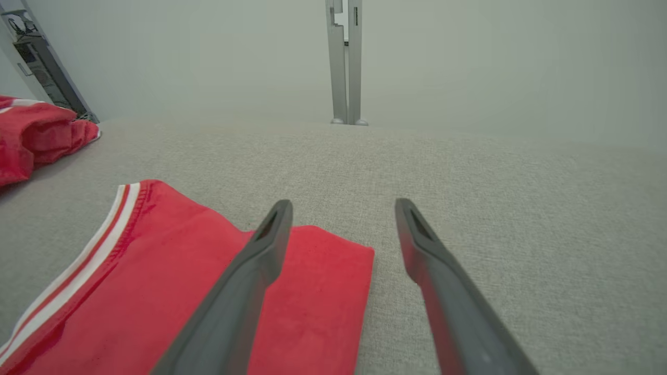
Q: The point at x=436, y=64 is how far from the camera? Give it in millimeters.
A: 578 millimeters
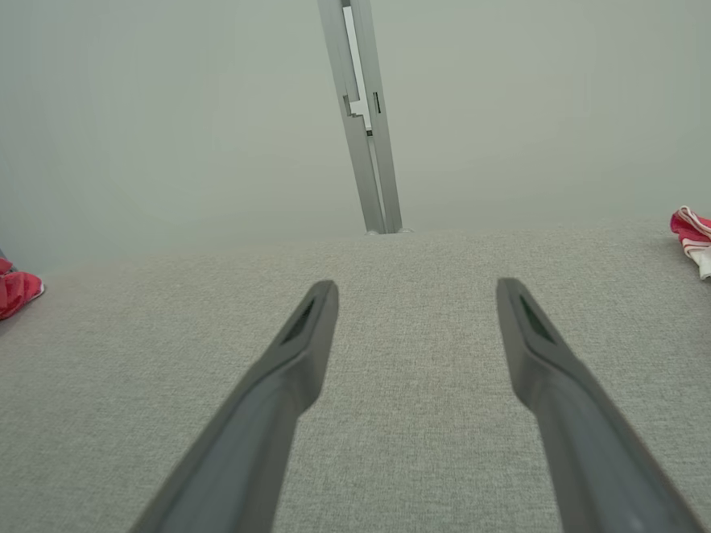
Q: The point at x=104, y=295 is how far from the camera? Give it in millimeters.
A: 478 millimeters
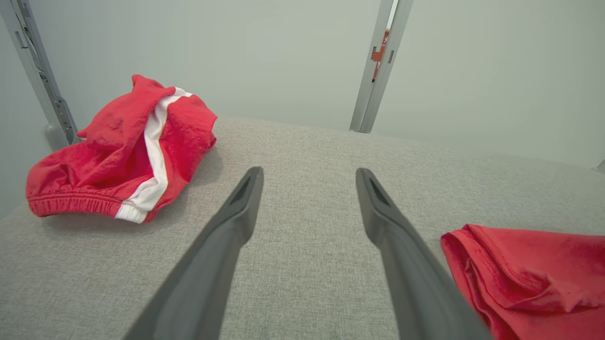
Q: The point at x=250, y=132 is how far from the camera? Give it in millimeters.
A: 394 millimeters
